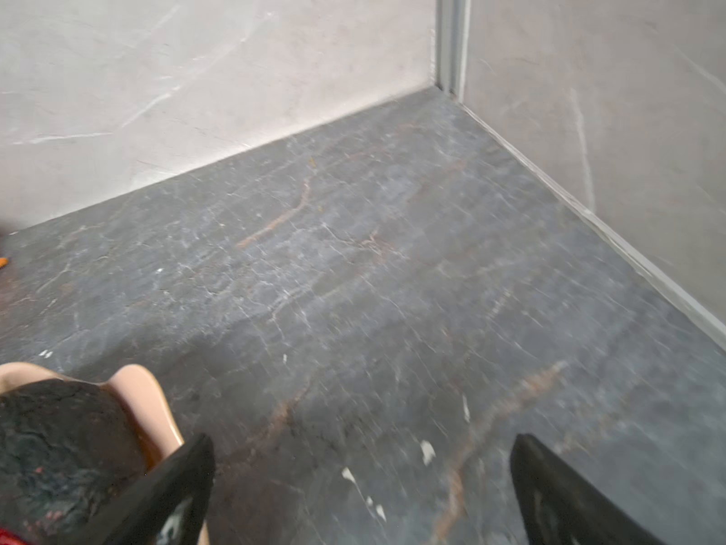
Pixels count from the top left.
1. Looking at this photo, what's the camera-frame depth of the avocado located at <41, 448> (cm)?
about 13.2 centimeters
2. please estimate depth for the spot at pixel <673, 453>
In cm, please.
about 15.6 centimeters
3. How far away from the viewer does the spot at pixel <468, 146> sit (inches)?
about 13.2 inches
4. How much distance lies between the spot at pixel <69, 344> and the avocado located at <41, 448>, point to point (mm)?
about 188 millimeters
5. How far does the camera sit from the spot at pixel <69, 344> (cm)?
about 27.4 centimeters
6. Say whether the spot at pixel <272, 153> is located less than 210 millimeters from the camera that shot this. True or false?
false
